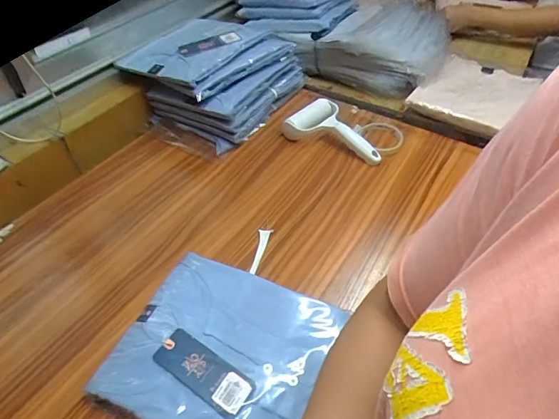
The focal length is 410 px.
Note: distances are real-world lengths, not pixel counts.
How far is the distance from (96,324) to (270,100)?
0.53 m

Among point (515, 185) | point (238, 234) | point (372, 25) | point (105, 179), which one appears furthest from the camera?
point (372, 25)

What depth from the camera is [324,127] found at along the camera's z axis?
0.77 m

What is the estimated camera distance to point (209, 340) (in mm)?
478

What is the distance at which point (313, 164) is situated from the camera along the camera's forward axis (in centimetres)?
75.1

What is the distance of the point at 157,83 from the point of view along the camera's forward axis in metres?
0.76

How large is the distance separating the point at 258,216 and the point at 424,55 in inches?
20.75

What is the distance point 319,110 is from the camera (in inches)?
31.76

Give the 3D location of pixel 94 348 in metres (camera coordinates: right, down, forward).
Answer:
(-0.231, 0.173, 0.506)

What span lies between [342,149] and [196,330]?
438 millimetres

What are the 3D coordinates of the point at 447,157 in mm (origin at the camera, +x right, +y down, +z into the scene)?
(316, -99, 763)

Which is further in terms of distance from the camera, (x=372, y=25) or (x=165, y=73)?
(x=372, y=25)

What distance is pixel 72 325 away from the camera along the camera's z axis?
533 mm

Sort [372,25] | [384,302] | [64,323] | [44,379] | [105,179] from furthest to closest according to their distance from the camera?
[372,25] → [105,179] → [64,323] → [44,379] → [384,302]

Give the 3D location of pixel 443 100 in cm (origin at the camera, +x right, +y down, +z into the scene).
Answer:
(33.1, -22.2, 82.0)

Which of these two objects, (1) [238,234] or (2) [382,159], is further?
(2) [382,159]

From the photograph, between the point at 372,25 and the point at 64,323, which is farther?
the point at 372,25

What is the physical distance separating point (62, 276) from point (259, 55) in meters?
0.52

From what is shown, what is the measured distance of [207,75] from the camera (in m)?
0.72

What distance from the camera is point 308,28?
921 millimetres

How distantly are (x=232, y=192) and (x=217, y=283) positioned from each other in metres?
0.22

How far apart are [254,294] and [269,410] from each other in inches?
5.57

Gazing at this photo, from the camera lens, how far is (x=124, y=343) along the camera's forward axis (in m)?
0.48
